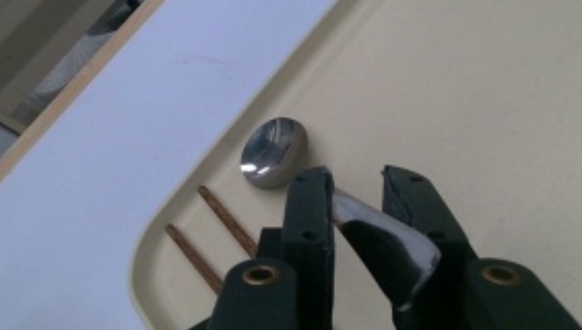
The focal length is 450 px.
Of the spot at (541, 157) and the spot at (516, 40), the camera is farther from the spot at (516, 40).
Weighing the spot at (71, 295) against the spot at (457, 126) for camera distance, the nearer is the spot at (457, 126).
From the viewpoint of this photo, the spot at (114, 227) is 263 millimetres away.
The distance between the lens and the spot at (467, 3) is 210 millimetres.
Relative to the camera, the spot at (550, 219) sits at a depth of 141 millimetres.
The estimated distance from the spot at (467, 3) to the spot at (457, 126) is 71 millimetres.
